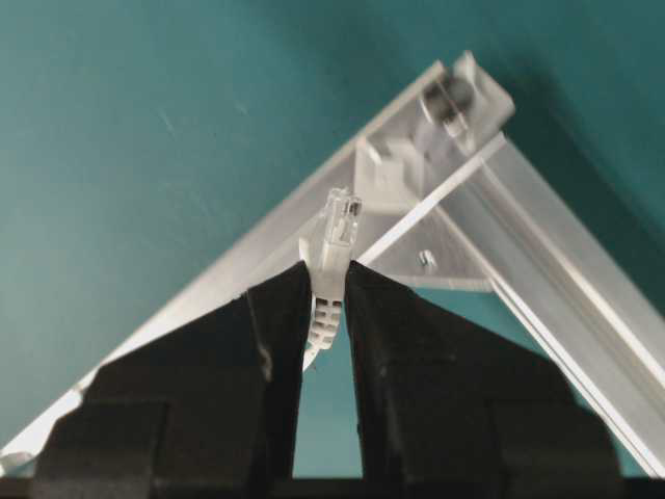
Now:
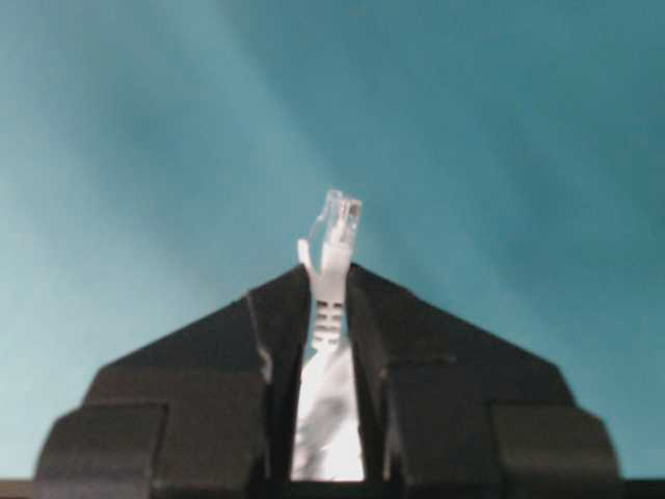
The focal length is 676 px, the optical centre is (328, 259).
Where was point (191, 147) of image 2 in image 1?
out of view
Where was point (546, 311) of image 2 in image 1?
[643, 79]
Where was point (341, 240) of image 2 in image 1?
moved
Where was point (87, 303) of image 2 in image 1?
[168, 53]
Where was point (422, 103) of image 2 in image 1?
out of view
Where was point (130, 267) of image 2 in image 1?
[216, 17]
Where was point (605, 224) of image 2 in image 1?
out of view
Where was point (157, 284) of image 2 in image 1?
[244, 35]
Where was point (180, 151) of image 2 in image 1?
out of view
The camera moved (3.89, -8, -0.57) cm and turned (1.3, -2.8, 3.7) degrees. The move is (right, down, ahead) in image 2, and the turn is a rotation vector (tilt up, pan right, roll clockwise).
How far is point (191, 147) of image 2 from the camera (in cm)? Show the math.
In image 1: out of view, so can't triangulate
Depth by eye ≈ 24.2 cm
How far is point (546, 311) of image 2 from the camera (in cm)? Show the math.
In image 1: (643, 79)
Lens distortion: small
Without the rotation = (643, 79) rotated by (-1.3, 2.8, -3.7) degrees = (670, 70)
Disparity in y = 70 - 311 = -241 px
Pixels from centre = 70 - 259 = -189 px
Depth = (focal length * move down - pixels from centre * move ahead) / disparity = (676 * (-8) - (-189) * (-0.57)) / (-241) = (-5408 - 107.73) / (-241) = -5515.73 / (-241) = 22.9 cm
